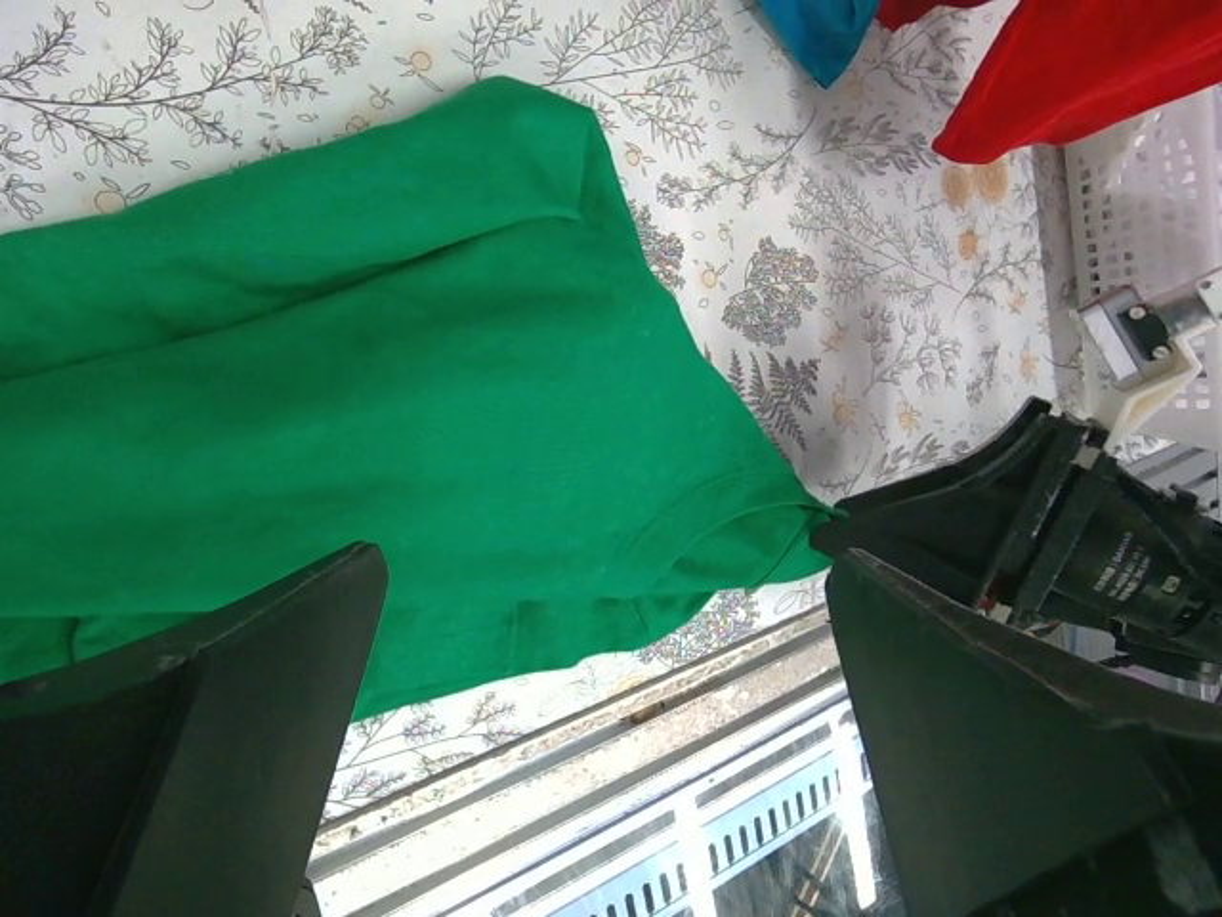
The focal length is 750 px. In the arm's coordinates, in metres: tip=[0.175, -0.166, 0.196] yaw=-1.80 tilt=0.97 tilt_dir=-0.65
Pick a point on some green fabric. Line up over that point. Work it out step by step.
Green fabric: pixel (405, 339)
Going straight down, the gripper lands at: (393, 509)
Error right in the image ≈ 0.002 m
Error up in the image ≈ 0.064 m
Image right, in the arm's axes = (cos(yaw), sin(yaw)) = (cos(-1.80), sin(-1.80)) = (-0.227, -0.974)
Image up, in the arm's axes = (-sin(yaw), cos(yaw)) = (0.974, -0.227)
Move = error right × image right + error up × image up = 0.002 × (-0.227, -0.974) + 0.064 × (0.974, -0.227) = (0.062, -0.016) m
Goal = tip + move = (0.175, -0.166) + (0.062, -0.016) = (0.237, -0.182) m
Length of the move = √(0.062² + (-0.016)²) = 0.064 m
Already lined up (within 0.02 m)? 0.064 ≥ 0.02, so no
